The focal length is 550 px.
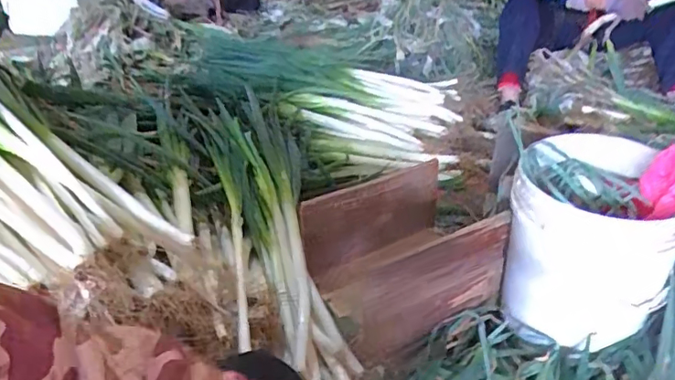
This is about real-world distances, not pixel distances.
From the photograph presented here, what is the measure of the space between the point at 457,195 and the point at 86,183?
947 millimetres

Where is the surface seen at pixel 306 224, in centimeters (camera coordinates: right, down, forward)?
(-6.3, 7.1, 113.4)

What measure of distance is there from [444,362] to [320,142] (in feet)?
2.562

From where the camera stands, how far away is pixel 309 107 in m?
1.642

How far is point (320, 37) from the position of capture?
9.164 ft

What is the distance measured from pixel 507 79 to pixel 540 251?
1164 mm

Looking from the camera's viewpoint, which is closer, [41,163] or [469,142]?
[41,163]

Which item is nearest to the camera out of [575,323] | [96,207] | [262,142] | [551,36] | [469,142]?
[96,207]

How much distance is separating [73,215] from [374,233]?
0.590 meters

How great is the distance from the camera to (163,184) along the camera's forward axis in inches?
40.65

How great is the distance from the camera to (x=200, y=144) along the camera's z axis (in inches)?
50.72

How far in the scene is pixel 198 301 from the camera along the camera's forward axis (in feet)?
2.695

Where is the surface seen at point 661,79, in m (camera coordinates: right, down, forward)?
(1.210, -0.415, 2.002)

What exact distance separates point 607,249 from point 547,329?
8.28 inches

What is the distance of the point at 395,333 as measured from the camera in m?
1.006

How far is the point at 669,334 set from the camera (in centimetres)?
89.9

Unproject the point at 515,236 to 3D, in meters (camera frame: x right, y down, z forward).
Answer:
(0.332, 0.086, 1.015)

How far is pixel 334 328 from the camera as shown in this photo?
1034 millimetres

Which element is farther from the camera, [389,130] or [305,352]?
[389,130]

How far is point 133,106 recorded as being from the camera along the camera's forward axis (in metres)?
1.251

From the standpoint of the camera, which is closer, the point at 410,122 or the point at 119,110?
the point at 119,110

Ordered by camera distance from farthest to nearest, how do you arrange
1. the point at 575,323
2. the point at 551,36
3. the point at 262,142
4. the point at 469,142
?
the point at 551,36
the point at 469,142
the point at 262,142
the point at 575,323

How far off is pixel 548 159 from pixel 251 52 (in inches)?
40.28
